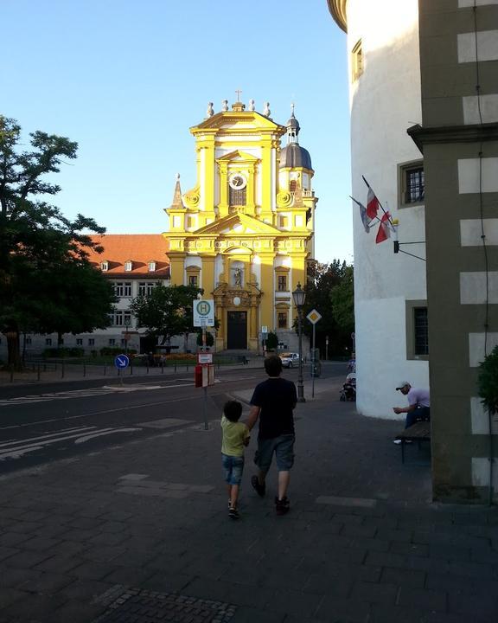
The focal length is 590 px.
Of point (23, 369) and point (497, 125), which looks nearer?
point (497, 125)

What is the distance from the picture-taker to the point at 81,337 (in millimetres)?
74062

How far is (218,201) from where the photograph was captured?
70.4 metres

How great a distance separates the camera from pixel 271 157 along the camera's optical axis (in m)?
69.8

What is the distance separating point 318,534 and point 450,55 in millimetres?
5817

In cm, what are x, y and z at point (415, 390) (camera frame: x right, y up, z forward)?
(300, -142, 1071)

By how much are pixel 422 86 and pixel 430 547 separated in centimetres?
532

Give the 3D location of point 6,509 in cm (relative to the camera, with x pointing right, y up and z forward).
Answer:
(-277, -225, 679)

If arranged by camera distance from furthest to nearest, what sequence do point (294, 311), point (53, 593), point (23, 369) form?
point (294, 311) → point (23, 369) → point (53, 593)

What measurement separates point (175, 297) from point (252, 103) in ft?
99.3

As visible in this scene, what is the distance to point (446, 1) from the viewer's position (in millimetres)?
7352

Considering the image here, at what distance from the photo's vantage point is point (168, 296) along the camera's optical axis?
55875mm

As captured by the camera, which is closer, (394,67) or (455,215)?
(455,215)

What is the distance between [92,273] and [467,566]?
3390 cm

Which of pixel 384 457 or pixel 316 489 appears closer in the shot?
pixel 316 489

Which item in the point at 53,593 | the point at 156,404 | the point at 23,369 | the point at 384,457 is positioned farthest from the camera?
the point at 23,369

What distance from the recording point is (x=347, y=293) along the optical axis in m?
48.6

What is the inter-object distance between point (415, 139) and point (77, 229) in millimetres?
29878

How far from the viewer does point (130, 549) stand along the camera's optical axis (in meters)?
5.43

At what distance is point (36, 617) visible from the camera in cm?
411

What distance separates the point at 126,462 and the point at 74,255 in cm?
2793

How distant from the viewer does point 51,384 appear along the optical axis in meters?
30.5

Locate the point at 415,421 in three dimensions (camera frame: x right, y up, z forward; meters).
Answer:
(2.94, -1.94, 10.49)
